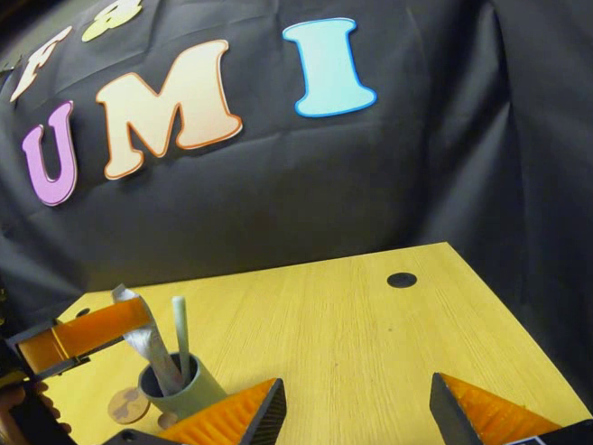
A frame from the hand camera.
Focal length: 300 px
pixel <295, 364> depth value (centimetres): 30.9
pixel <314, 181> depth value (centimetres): 60.0
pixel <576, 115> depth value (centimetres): 30.8
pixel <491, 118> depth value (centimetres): 50.5
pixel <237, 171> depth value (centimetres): 61.7
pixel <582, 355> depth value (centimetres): 32.2
